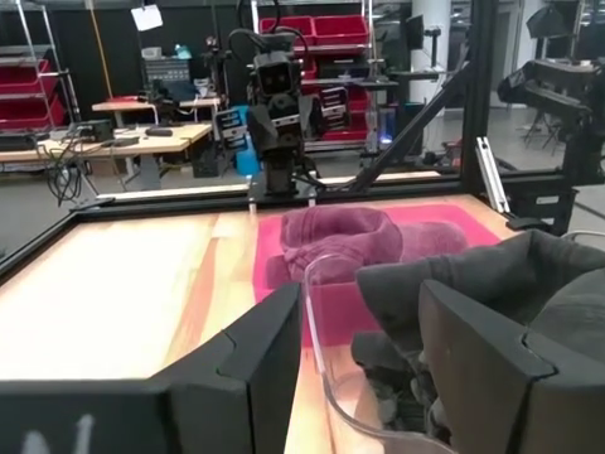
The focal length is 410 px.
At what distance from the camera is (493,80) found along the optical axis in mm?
702

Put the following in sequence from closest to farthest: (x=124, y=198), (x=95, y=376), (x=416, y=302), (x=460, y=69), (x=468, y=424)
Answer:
1. (x=468, y=424)
2. (x=416, y=302)
3. (x=95, y=376)
4. (x=460, y=69)
5. (x=124, y=198)

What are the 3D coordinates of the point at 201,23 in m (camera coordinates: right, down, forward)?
(-0.860, -1.734, 3.524)

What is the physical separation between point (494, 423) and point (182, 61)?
139.44 inches

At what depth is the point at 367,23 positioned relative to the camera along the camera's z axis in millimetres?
3278

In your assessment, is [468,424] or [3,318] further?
[3,318]

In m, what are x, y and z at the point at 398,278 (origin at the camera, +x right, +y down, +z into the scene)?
(0.061, 0.032, 0.255)

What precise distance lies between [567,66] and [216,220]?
752 mm

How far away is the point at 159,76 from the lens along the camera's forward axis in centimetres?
323.4

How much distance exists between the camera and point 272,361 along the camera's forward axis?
7.3cm

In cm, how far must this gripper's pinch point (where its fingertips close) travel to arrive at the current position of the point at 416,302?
15.4

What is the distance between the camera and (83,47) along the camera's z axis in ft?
11.485

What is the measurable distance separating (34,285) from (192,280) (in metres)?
0.212

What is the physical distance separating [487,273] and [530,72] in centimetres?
82.6

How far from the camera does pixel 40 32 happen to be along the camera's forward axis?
344.1 centimetres

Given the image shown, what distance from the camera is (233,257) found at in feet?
1.968

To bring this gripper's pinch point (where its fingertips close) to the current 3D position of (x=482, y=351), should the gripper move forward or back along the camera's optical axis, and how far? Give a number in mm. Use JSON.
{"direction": "back", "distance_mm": 38}

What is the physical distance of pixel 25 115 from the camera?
3456mm

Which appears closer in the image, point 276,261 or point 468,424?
point 468,424

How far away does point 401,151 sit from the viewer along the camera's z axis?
0.787 m

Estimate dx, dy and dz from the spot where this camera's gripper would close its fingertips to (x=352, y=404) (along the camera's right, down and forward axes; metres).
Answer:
(0.024, 0.122, 0.215)

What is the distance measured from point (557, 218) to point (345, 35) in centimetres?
286.6

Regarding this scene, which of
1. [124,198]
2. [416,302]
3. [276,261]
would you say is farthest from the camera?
[124,198]

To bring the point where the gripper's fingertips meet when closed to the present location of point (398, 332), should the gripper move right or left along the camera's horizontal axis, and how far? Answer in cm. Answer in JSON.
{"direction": "right", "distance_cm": 4.5}

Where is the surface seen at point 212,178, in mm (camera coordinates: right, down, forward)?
(-558, -302, 2580)

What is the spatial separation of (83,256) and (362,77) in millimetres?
3086

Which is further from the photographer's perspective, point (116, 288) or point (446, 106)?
point (446, 106)
